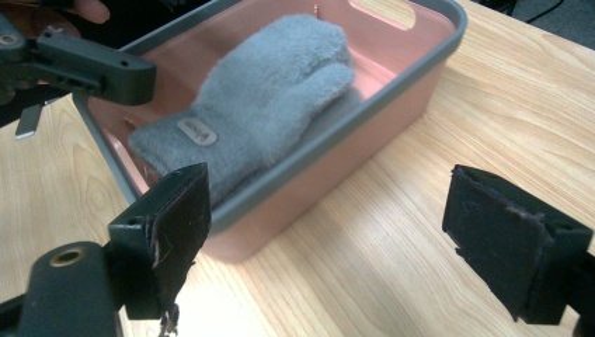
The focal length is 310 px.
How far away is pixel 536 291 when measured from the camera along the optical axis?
6.4 cm

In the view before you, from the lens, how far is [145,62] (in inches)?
5.10

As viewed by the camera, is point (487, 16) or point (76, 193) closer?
point (76, 193)

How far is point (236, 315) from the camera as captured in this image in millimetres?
212

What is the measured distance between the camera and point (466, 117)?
11.06 inches

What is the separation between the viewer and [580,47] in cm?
31.2

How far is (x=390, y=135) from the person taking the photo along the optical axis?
0.861ft

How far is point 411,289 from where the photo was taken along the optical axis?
0.682 feet

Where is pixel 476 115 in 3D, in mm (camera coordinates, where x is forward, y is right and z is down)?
(281, 166, -48)

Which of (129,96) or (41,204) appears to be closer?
(129,96)

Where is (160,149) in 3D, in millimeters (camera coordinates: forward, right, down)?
(203, -91, -12)

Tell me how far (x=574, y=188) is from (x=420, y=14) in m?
0.184

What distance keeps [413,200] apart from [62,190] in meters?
0.324

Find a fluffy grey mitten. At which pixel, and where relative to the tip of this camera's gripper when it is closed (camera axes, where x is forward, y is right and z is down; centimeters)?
(274,90), offset (12.9, -2.7, -6.8)

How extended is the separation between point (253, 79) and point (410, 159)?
149mm

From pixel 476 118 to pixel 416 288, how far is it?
0.169 meters

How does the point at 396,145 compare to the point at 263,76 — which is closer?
the point at 263,76

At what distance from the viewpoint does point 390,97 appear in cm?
19.6
